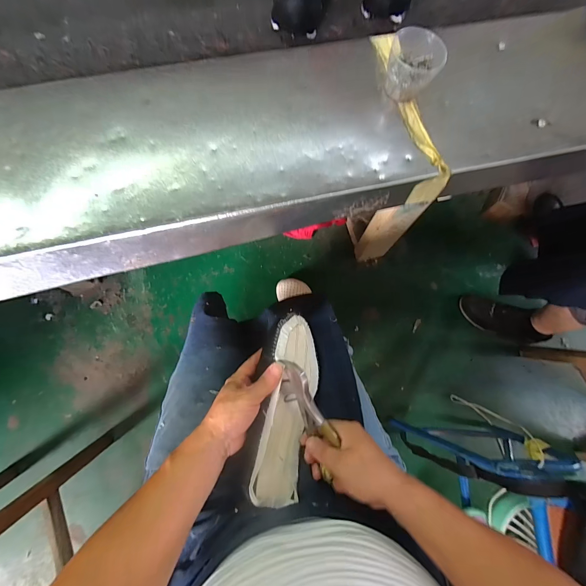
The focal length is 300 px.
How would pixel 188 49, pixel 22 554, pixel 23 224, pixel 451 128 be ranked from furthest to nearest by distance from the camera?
pixel 22 554, pixel 188 49, pixel 451 128, pixel 23 224

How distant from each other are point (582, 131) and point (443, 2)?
12.28 inches

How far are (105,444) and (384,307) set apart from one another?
961 millimetres

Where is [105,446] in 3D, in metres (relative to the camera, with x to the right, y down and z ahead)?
(-0.548, 0.450, 0.881)

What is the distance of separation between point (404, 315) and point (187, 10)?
0.931 meters

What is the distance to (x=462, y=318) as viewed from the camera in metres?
1.017

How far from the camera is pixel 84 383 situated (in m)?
0.935

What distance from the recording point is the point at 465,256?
109.1 cm

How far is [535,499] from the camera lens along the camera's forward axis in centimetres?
48.5

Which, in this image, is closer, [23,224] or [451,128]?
[23,224]

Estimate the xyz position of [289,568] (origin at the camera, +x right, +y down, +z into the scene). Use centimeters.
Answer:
(-0.3, 26.3, 28.8)

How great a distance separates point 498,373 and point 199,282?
3.484 feet

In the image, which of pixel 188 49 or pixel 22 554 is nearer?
pixel 188 49

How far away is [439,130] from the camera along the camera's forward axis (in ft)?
1.225

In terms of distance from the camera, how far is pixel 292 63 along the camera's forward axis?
401mm

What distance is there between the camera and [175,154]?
35.4 centimetres

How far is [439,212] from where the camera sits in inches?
43.29

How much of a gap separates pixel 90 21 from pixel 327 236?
793mm

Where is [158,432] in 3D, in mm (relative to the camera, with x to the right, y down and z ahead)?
(-198, 205, 442)

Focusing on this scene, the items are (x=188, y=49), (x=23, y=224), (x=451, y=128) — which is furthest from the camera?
(x=188, y=49)

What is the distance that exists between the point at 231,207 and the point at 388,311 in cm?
80.7

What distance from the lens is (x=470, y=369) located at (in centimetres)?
102.4

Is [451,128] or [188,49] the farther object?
[188,49]
